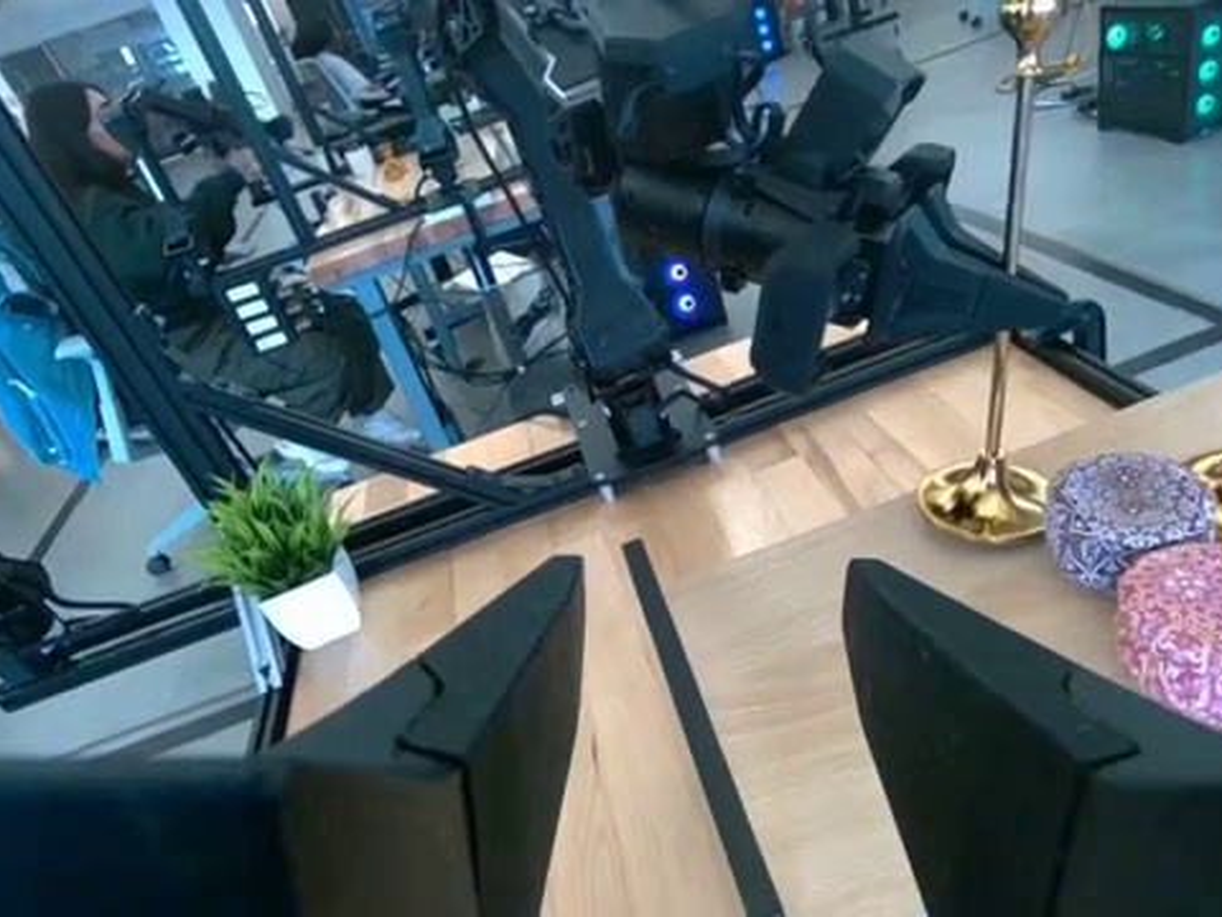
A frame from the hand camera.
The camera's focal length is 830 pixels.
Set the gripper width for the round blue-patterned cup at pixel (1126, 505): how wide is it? around 67 millimetres
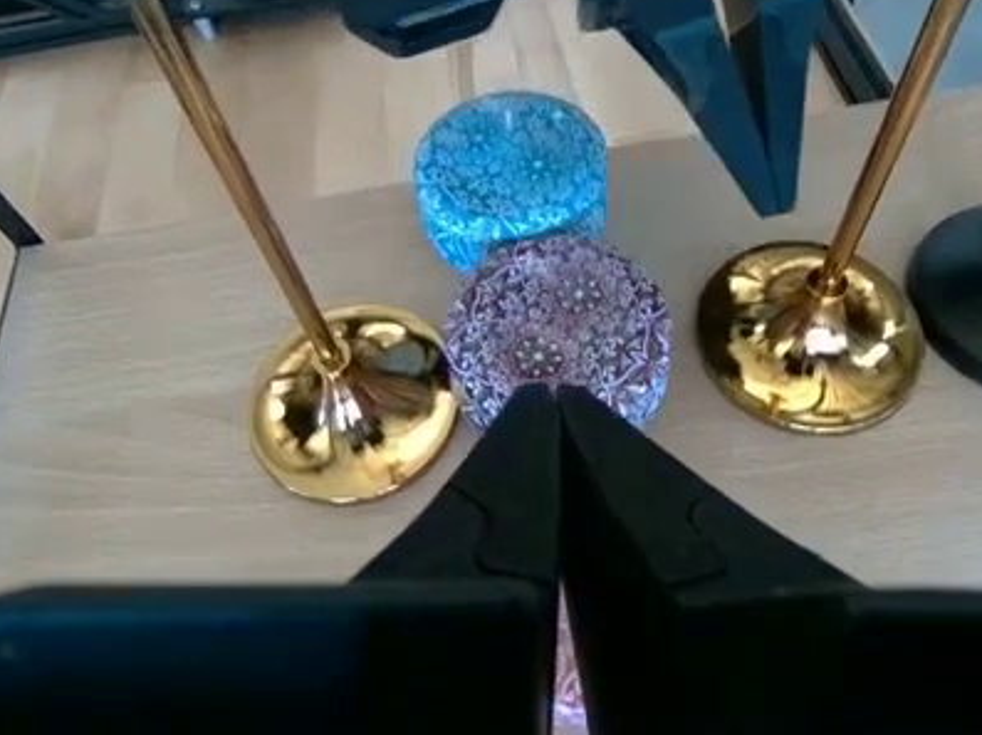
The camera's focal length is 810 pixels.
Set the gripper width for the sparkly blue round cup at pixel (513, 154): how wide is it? around 60 millimetres
